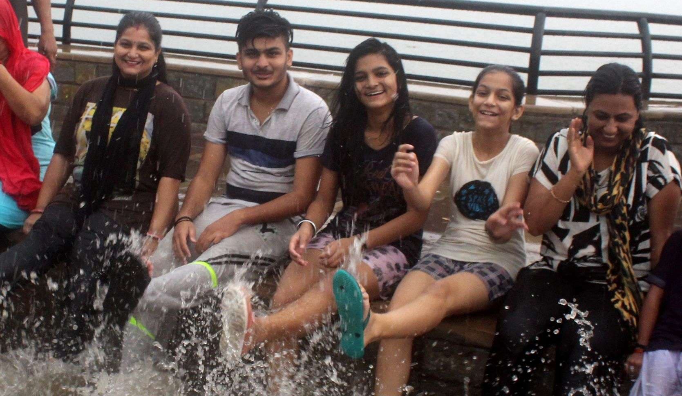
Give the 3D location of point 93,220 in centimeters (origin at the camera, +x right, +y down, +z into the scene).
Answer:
(-114, 10, 447)

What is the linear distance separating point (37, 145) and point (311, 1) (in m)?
14.3

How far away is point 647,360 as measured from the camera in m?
3.55

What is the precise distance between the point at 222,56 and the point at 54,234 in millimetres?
5865

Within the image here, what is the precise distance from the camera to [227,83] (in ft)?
28.6

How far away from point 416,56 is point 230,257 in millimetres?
4318

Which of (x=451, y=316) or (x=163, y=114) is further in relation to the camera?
(x=163, y=114)

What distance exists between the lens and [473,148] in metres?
4.11

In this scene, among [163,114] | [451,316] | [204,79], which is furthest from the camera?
[204,79]

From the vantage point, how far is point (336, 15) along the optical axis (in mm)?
9283

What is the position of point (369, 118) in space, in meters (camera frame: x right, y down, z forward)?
(0.12, -0.34, 4.27)

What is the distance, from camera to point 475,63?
8.53m

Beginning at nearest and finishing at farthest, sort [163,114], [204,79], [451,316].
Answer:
[451,316]
[163,114]
[204,79]

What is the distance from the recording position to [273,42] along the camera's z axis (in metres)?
4.33

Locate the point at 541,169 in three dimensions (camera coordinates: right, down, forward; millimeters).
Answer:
(773, -112, 3893)

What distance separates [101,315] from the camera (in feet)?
14.5

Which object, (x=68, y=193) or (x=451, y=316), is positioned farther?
(x=68, y=193)

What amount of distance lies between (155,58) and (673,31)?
25.8m

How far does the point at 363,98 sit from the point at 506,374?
129 cm

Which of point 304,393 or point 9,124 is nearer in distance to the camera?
point 304,393

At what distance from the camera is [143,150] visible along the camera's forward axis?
4588 millimetres

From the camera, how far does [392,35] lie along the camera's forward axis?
27.1 feet

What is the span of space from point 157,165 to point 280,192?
0.63 metres
